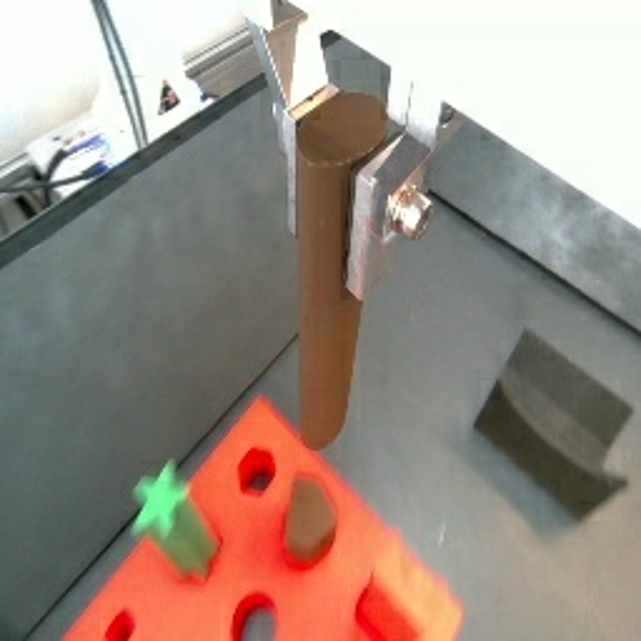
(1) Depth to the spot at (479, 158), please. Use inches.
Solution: 22.7
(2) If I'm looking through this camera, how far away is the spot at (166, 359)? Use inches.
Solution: 15.8
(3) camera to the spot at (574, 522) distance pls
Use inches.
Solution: 15.2
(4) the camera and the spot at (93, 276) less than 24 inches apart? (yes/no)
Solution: yes
